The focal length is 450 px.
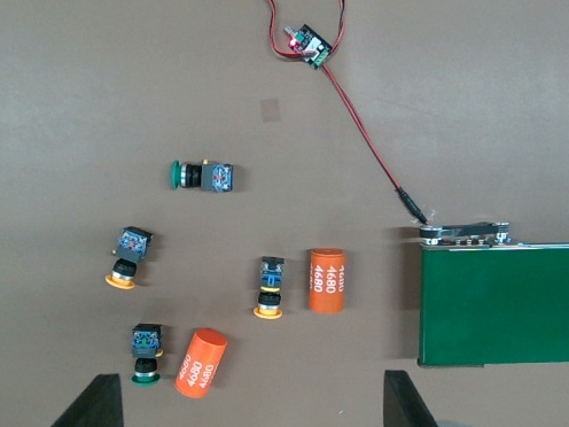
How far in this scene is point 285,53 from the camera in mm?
576

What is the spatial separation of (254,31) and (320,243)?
11.55 inches

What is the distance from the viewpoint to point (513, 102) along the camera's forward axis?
587 millimetres

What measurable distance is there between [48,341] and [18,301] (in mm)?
70

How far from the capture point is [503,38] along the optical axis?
576mm

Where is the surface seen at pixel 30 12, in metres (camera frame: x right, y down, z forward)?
(-0.327, -0.259, 0.567)

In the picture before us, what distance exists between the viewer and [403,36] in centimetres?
57.5

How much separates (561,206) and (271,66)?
1.436ft

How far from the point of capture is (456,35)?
0.575 meters

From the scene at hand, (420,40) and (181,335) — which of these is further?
(181,335)

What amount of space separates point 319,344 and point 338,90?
35.2 centimetres

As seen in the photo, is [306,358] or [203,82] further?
[306,358]

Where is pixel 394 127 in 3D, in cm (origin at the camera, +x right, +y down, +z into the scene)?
(14.6, -11.4, 59.1)

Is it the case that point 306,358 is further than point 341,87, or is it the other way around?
point 306,358

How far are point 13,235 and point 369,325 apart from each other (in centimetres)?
50.9

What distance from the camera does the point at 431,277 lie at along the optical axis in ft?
1.803

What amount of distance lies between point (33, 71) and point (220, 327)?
0.424 meters

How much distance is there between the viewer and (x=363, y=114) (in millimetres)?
588

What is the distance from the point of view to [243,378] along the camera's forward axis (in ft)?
2.087

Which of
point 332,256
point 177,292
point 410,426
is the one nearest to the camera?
point 410,426

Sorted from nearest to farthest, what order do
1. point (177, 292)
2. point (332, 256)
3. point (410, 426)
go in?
point (410, 426), point (332, 256), point (177, 292)

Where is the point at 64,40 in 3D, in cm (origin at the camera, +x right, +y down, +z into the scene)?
(-28.5, -22.4, 57.2)

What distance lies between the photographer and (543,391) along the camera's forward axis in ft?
2.101
